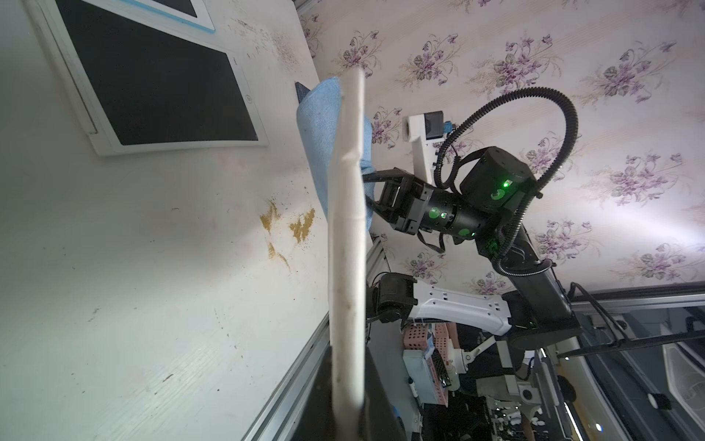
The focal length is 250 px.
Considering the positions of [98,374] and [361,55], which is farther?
[361,55]

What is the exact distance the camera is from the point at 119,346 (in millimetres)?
216

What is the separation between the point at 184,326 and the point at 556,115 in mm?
866

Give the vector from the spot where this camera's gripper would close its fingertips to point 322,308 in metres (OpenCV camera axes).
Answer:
(-0.052, 0.118, 0.393)

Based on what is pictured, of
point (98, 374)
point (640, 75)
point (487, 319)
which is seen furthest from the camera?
point (640, 75)

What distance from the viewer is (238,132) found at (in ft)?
1.297

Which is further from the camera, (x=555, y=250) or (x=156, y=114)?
(x=555, y=250)

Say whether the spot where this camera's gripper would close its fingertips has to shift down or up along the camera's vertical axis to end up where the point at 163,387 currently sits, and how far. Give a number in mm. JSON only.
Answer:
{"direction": "down", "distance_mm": 103}

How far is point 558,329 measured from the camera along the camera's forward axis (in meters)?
0.400

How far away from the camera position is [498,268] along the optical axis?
34.2 cm

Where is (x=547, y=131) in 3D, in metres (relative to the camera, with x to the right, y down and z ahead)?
(0.519, -0.208, 0.641)

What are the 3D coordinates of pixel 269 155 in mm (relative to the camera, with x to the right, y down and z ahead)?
(-144, -106, 453)

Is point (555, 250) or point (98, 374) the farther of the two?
point (555, 250)

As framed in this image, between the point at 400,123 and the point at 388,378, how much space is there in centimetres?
69.2

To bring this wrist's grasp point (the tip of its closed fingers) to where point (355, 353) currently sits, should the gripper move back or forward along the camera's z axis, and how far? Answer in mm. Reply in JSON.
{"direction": "back", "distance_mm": 33}

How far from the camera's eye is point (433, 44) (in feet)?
2.224

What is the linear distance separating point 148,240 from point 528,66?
2.774 ft

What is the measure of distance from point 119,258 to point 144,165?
0.095 metres

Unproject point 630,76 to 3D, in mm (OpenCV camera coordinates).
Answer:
(645, -300, 563)

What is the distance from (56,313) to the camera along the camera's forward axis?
0.189 m

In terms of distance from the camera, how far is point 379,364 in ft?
2.121

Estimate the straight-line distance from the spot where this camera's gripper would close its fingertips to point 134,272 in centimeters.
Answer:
25.0

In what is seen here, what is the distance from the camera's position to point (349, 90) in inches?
2.88

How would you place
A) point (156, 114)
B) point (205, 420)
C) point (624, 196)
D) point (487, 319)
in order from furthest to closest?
1. point (624, 196)
2. point (487, 319)
3. point (156, 114)
4. point (205, 420)

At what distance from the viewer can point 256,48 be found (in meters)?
0.495

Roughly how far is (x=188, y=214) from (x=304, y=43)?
61.0 cm

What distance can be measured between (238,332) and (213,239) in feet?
0.383
